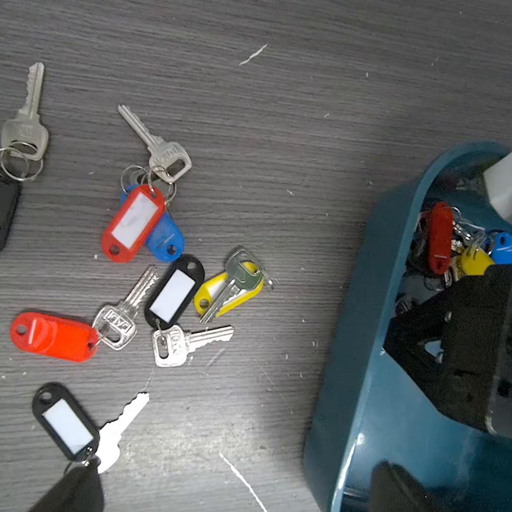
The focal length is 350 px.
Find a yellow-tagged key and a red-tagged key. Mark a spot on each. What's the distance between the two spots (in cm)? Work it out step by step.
Yellow-tagged key: at (204, 297), depth ≈ 22.9 cm
Red-tagged key: at (144, 209), depth ≈ 21.0 cm
Offset across the image ≈ 6.0 cm
Depth offset = 22.9 − 21.0 = 1.9 cm
Distance = √(offset across the image² + depth offset²) = √(6.0² + 1.9²) = 6.3 cm
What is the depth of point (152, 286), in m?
0.224
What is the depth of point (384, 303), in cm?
18.5
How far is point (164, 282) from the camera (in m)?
0.223
